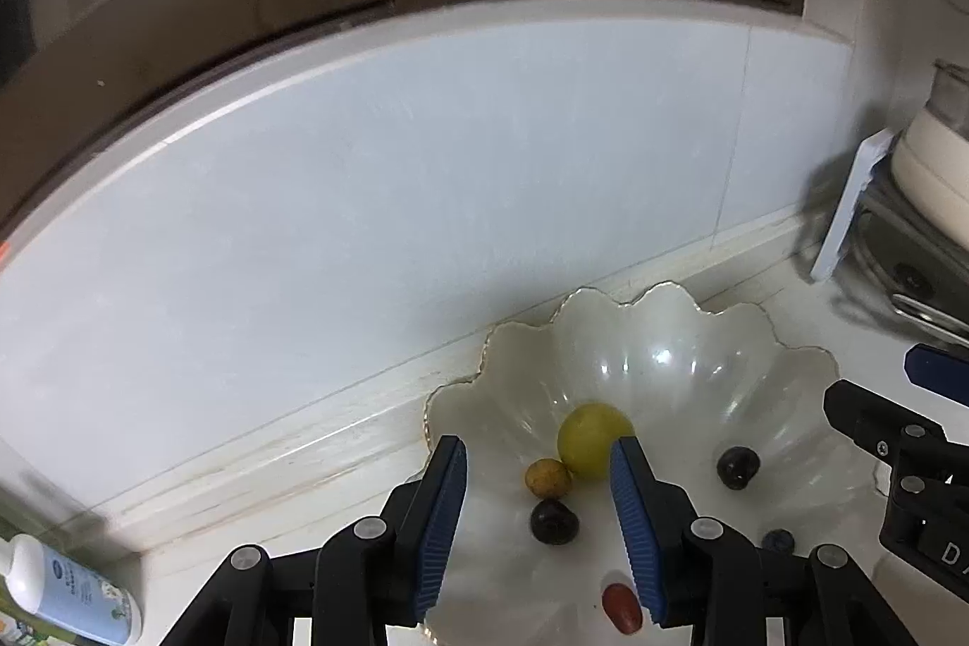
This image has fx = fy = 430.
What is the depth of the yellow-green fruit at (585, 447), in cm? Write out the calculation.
Real size ≈ 4.7 cm
Endpoints: (570, 471), (612, 406)
Size in pixels = √((612 - 570)² + (471 - 406)²) = 77 px
Depth = focal length × real size / size in pixels = 430 × 4.7 / 77 = 26.2 cm
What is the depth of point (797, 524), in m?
0.23
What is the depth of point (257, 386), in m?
0.22
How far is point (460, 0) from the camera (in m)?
0.19
